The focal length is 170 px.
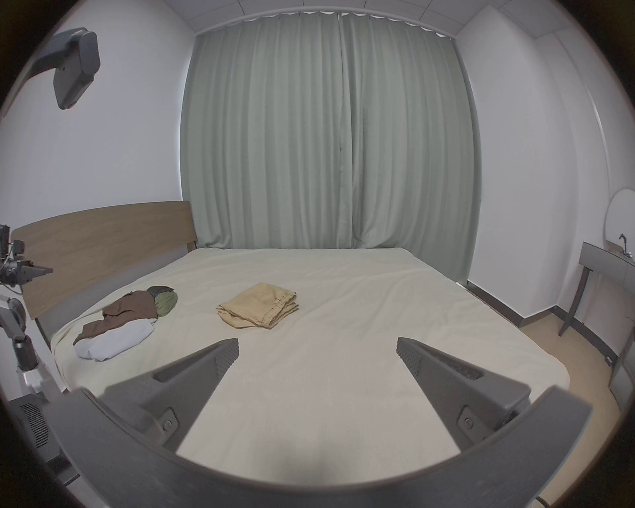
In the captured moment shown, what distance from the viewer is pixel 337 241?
4.864ft

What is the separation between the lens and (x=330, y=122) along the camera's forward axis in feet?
3.890

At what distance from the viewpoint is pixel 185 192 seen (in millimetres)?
1314

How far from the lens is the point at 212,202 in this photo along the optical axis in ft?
4.499

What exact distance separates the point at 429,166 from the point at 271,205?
4.636ft

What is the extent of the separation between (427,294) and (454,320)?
0.204 metres

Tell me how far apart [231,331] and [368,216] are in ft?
4.202

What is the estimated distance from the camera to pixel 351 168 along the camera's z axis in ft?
4.101

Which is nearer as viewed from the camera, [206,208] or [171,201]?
[171,201]

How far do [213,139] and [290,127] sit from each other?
0.701m

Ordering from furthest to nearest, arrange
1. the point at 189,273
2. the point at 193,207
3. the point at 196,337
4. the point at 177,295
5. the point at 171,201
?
the point at 193,207, the point at 171,201, the point at 189,273, the point at 177,295, the point at 196,337

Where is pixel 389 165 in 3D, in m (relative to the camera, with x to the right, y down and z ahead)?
(0.589, -0.720, 1.239)

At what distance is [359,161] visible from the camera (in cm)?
125.4

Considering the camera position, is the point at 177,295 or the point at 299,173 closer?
the point at 177,295

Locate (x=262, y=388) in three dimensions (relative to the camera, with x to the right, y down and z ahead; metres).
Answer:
(-0.123, 0.301, 0.317)

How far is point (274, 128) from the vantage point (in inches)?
46.55

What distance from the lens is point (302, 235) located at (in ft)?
4.841

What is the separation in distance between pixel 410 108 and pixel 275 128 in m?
1.158

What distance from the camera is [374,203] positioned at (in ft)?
4.412

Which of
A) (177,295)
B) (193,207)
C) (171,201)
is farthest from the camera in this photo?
(193,207)

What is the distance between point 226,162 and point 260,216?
57.7 cm

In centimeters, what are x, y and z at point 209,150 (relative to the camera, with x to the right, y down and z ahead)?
(-94.6, -91.4, 121.1)
